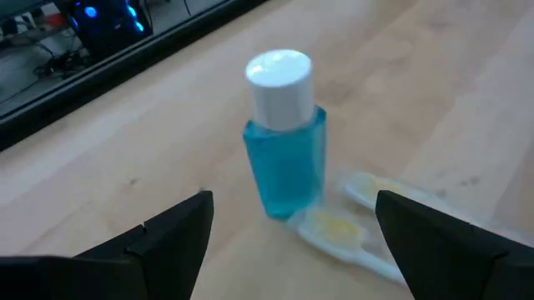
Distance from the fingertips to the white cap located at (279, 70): 5.1 centimeters.
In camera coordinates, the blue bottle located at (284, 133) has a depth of 9.6 centimeters.
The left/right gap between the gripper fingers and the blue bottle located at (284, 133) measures 0.5 centimeters to the left.
